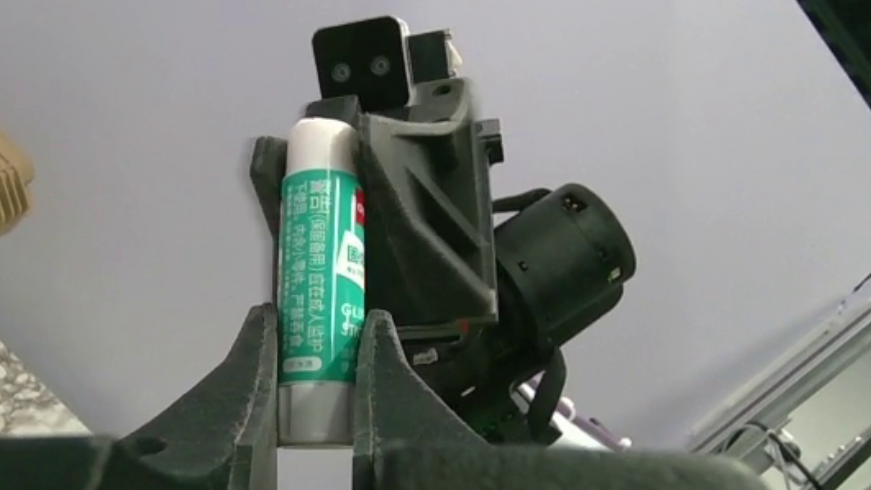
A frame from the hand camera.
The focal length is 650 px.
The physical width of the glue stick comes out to 1.8 centimetres.
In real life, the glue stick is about 7.2 centimetres long.
